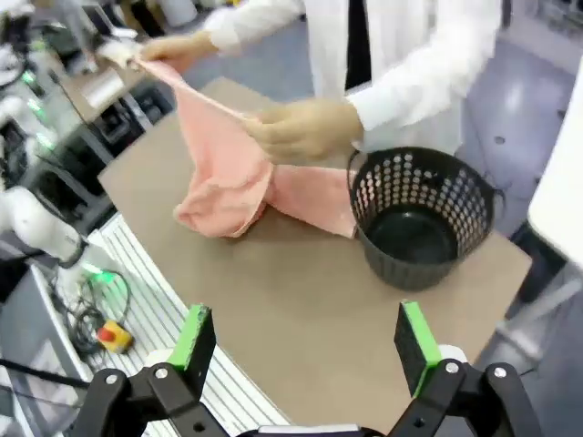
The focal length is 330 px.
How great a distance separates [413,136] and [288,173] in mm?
334

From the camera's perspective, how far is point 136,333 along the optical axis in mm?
859

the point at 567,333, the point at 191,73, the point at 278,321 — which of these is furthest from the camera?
the point at 191,73

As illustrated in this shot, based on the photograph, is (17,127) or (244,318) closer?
(244,318)

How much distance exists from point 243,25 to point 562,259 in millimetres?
1424

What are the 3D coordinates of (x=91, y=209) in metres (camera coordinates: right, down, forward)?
(-1.404, -0.104, 1.999)

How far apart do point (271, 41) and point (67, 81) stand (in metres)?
1.955

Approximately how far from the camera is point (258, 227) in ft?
2.611

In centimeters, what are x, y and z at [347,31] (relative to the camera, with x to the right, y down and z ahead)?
(12.0, -42.8, 63.6)

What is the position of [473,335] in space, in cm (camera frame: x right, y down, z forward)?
(36.8, 22.6, 57.8)

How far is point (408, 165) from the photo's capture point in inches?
24.12

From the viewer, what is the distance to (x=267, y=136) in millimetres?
441

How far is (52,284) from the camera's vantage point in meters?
0.980

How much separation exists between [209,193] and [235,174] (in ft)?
0.240

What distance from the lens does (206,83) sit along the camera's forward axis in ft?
9.016

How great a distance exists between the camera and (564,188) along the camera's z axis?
683 mm

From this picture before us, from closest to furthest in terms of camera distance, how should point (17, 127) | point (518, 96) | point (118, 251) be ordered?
1. point (118, 251)
2. point (17, 127)
3. point (518, 96)

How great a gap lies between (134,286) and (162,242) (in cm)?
24.0

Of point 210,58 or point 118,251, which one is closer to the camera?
point 118,251

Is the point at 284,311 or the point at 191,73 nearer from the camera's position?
the point at 284,311

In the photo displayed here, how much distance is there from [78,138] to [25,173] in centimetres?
44.1

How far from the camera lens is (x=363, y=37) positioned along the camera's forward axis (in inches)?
24.87

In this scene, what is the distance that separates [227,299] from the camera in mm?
715
